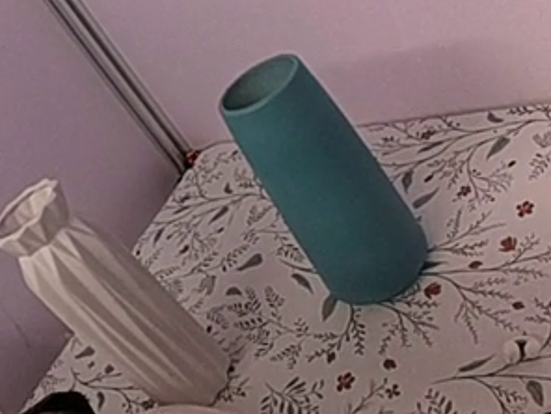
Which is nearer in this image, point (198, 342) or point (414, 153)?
point (198, 342)

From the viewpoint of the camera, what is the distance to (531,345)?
425 mm

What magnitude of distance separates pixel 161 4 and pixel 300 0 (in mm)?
197

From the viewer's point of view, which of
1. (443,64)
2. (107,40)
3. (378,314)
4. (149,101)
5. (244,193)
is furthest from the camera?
(149,101)

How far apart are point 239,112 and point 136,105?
499 millimetres

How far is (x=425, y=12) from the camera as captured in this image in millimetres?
593

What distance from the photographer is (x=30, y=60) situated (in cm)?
78.5

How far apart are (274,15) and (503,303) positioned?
0.400 m

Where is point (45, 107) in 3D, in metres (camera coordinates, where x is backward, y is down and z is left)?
(-0.802, -0.129, 0.306)

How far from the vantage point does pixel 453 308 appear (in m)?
0.497

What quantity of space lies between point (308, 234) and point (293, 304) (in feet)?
0.399

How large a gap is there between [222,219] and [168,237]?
83 millimetres

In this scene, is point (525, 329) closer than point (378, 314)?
Yes

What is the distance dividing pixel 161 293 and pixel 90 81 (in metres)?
0.451

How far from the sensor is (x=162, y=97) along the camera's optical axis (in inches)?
35.20

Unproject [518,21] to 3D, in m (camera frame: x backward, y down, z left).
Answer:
(-0.551, -0.170, -0.230)

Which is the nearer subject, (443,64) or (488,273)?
(488,273)

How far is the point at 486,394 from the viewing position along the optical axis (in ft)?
1.401

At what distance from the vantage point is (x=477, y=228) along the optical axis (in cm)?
54.4

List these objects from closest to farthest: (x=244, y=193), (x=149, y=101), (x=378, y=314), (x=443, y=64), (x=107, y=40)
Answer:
(x=378, y=314)
(x=443, y=64)
(x=244, y=193)
(x=107, y=40)
(x=149, y=101)

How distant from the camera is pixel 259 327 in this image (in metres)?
0.601

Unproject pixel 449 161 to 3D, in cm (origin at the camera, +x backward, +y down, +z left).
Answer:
(-62.5, -4.4, -17.6)

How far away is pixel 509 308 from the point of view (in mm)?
468
